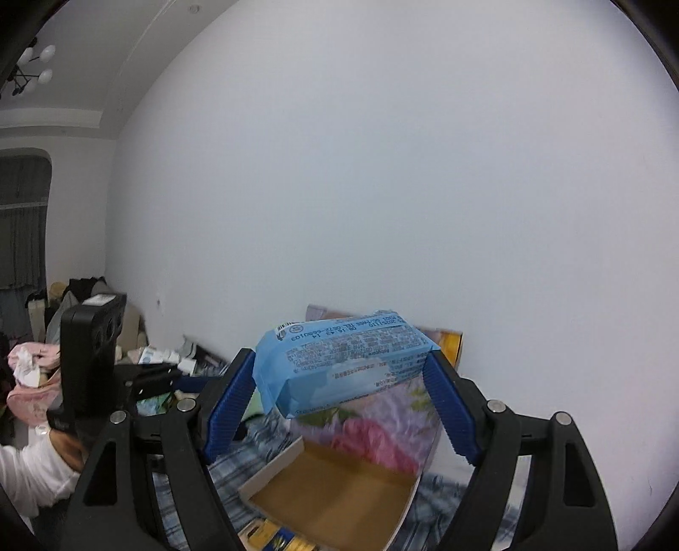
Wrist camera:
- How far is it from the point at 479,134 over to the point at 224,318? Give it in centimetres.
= 74.9
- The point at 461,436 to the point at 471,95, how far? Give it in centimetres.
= 50.7
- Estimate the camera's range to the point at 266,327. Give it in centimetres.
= 60.4
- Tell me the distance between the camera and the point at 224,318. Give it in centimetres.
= 69.1
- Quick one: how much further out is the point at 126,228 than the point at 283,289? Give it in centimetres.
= 66.6
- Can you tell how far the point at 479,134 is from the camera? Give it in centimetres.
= 33.8
